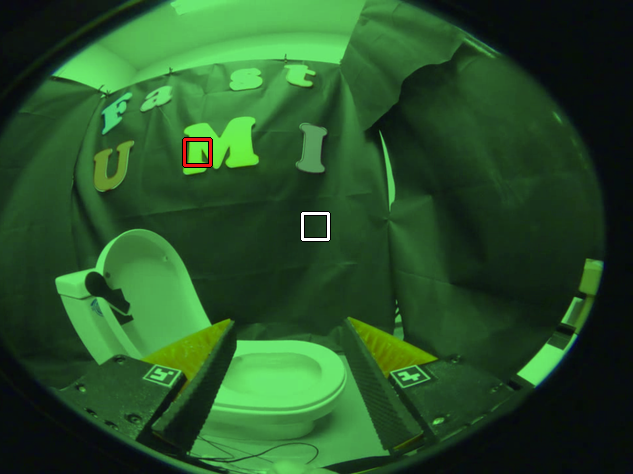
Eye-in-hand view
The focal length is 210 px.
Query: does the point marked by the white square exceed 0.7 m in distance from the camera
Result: yes
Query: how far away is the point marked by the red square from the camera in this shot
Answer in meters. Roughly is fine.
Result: 0.87 m
